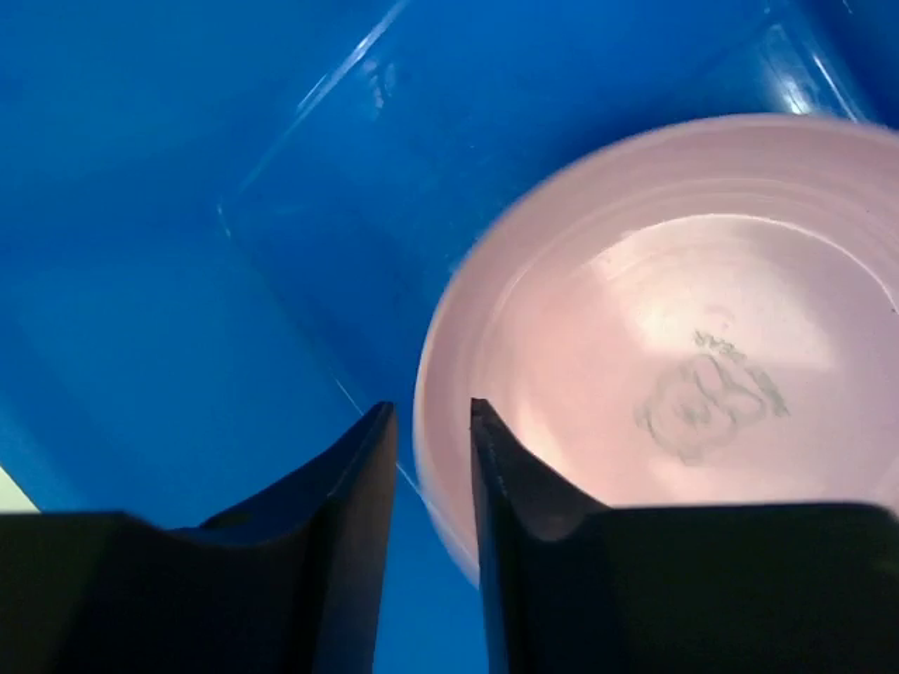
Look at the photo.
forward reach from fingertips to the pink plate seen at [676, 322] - 1.8 in
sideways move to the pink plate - Right by 3.2 in
